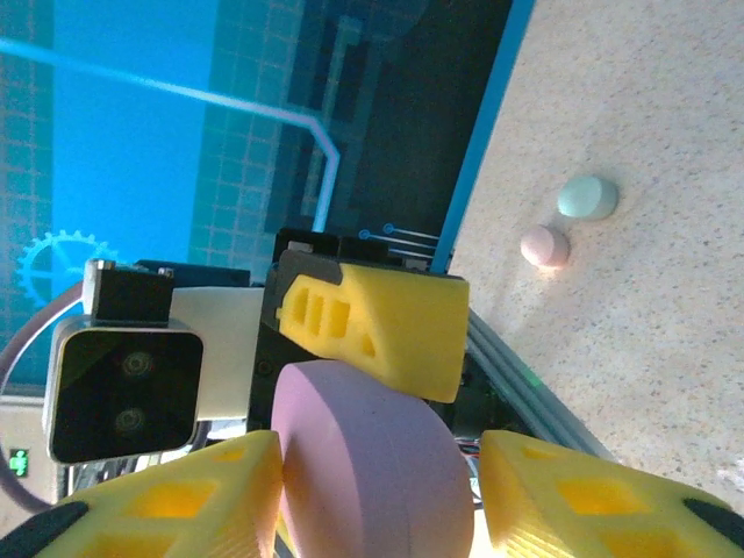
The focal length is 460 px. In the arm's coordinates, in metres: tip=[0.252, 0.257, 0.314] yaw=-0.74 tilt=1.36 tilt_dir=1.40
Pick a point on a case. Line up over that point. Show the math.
Case: at (372, 466)
Going straight down, the gripper lands at: (380, 452)
Error right in the picture ≈ 0.017 m
Error up in the picture ≈ -0.005 m
Picture right, in the arm's axes = (cos(yaw), sin(yaw)) = (cos(-0.74), sin(-0.74)) = (0.738, -0.674)
Picture up, in the arm's axes = (-sin(yaw), cos(yaw)) = (0.674, 0.738)
Move = error right * picture right + error up * picture up = 0.017 * (0.738, -0.674) + (-0.005) * (0.674, 0.738) = (0.009, -0.015) m
Goal = tip + move = (0.252, 0.257) + (0.009, -0.015) = (0.261, 0.242) m
Length of the move = sqrt(0.009^2 + (-0.015)^2) = 0.017 m
Lined up to begin with (within 0.02 m)? 0.017 < 0.02, so yes
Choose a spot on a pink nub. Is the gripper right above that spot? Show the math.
Pink nub: at (545, 244)
Going straight down, the gripper lands at: (380, 452)
Error right in the picture ≈ -0.221 m, ignoring height (the point only appears right of the landing spot because of the viewpoint)
Error up in the picture ≈ 0.256 m
Picture right, in the arm's axes = (cos(yaw), sin(yaw)) = (cos(-0.74), sin(-0.74)) = (0.738, -0.674)
Picture up, in the arm's axes = (-sin(yaw), cos(yaw)) = (0.674, 0.738)
Move = error right * picture right + error up * picture up = -0.221 * (0.738, -0.674) + 0.256 * (0.674, 0.738) = (0.009, 0.338) m
Goal = tip + move = (0.252, 0.257) + (0.009, 0.338) = (0.261, 0.595) m
Length of the move = sqrt(0.009^2 + 0.338^2) = 0.338 m
Lined up (within 0.02 m)? 0.338 >= 0.02, so no
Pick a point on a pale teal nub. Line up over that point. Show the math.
Pale teal nub: at (587, 195)
Going straight down, the gripper lands at: (380, 452)
Error right in the picture ≈ -0.152 m, ignoring height (the point only appears right of the landing spot because of the viewpoint)
Error up in the picture ≈ 0.269 m
Picture right, in the arm's axes = (cos(yaw), sin(yaw)) = (cos(-0.74), sin(-0.74)) = (0.738, -0.674)
Picture up, in the arm's axes = (-sin(yaw), cos(yaw)) = (0.674, 0.738)
Move = error right * picture right + error up * picture up = -0.152 * (0.738, -0.674) + 0.269 * (0.674, 0.738) = (0.069, 0.301) m
Goal = tip + move = (0.252, 0.257) + (0.069, 0.301) = (0.321, 0.558) m
Length of the move = sqrt(0.069^2 + 0.301^2) = 0.309 m
Lined up to begin with (within 0.02 m)? 0.309 >= 0.02, so no
